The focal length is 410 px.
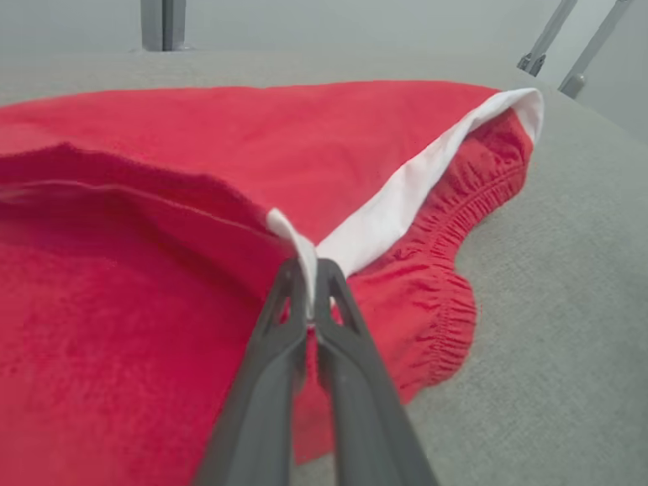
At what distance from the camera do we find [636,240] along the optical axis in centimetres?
30.7

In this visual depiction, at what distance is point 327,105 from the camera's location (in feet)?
0.702

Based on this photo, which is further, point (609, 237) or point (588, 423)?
point (609, 237)

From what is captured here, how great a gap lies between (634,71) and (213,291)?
4.081ft

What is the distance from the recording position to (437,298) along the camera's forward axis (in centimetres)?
15.1

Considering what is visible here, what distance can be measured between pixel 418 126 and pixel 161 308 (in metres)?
0.157

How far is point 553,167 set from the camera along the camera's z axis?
351 mm

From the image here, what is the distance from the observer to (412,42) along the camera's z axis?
2.843ft

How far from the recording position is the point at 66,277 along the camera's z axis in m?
0.136

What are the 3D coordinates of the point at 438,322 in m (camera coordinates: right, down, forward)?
(0.041, 0.028, 0.147)

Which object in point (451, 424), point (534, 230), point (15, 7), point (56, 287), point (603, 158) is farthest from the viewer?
point (15, 7)

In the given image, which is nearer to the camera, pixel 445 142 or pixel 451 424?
pixel 451 424

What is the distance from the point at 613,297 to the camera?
0.251m

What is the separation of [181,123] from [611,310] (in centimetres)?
25.8

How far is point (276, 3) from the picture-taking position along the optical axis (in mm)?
655

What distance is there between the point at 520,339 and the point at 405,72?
310 mm

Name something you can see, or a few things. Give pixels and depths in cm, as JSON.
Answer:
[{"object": "shorts", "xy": [202, 173], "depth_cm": 13.2}]

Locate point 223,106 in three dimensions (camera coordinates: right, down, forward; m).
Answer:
(-0.048, -0.065, 0.195)
